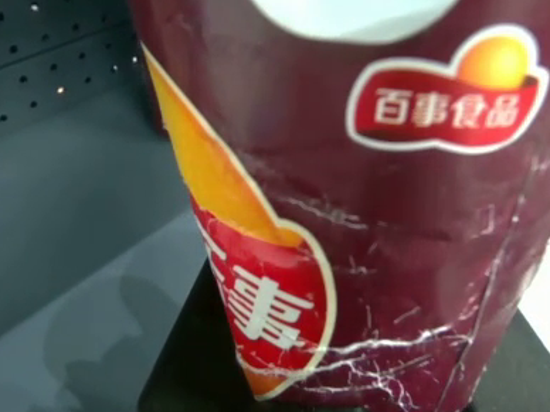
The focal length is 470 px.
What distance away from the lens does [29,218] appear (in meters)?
0.319

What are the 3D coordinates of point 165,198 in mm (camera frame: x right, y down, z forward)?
(-82, -5, 351)

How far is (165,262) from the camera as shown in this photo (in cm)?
31.3

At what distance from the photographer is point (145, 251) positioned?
31.7cm

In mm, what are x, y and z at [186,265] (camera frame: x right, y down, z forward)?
(-59, 40, 314)

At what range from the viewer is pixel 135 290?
295mm

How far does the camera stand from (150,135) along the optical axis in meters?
0.392

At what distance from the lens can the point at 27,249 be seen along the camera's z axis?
0.997 ft

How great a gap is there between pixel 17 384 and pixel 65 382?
24 millimetres

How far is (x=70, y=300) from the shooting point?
285 millimetres

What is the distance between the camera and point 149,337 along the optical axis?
10.87 inches

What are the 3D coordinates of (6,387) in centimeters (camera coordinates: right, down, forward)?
(-14.0, 9.5, 24.7)

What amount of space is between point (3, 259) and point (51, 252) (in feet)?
0.090

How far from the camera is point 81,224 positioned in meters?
0.324

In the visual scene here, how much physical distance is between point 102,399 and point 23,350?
54 mm
